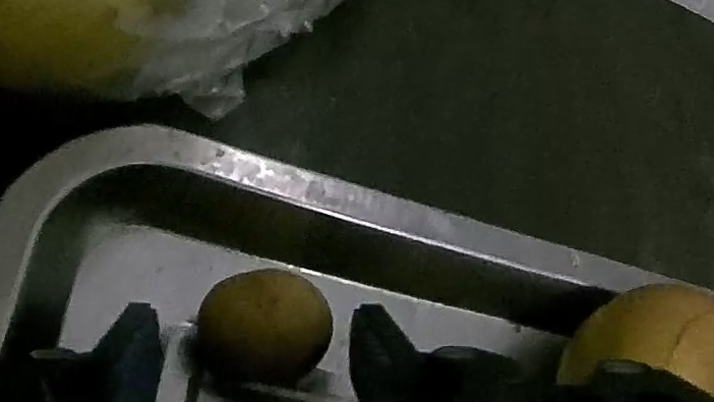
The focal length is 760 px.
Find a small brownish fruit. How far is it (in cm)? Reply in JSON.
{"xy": [264, 323], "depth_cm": 15.4}
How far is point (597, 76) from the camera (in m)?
0.267
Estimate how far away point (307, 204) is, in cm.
18.6
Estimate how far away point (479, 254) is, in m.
0.191
